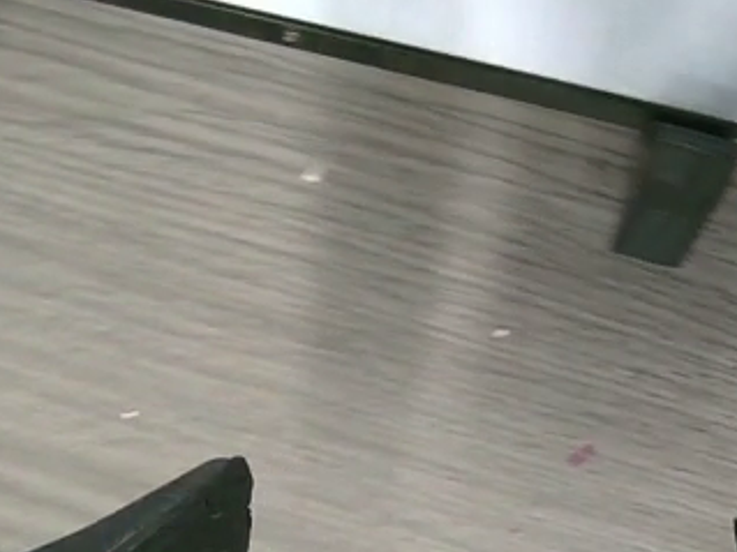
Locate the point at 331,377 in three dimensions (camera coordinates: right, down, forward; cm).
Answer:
(-0.8, 2.3, 20.2)

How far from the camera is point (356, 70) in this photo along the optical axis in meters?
0.176

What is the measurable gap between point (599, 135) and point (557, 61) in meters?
0.036

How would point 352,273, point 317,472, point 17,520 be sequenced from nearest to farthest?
point 352,273 → point 317,472 → point 17,520

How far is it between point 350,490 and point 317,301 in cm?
4.8

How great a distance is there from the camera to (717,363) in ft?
0.574

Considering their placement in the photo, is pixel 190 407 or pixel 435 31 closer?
pixel 435 31

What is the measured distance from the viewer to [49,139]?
201 mm

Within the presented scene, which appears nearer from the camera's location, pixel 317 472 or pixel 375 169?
pixel 375 169

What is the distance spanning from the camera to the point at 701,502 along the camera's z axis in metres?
0.187

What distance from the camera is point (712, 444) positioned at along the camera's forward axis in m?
0.181

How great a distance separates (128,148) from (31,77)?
0.075 feet

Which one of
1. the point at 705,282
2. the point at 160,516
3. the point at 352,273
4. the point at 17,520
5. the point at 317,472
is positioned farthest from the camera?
the point at 17,520

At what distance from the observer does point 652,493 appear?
189mm

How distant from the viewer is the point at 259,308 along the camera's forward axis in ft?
0.658

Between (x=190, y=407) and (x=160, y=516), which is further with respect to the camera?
(x=190, y=407)

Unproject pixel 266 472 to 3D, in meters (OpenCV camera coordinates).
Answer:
(-0.024, 0.047, 0.216)

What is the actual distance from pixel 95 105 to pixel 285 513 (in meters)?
0.100

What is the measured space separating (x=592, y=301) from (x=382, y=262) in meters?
0.044

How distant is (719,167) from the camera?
13.0cm

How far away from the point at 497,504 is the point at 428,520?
0.058 ft

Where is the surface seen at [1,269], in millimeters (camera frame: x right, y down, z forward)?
(-81, -1, 216)

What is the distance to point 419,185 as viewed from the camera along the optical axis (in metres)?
0.181
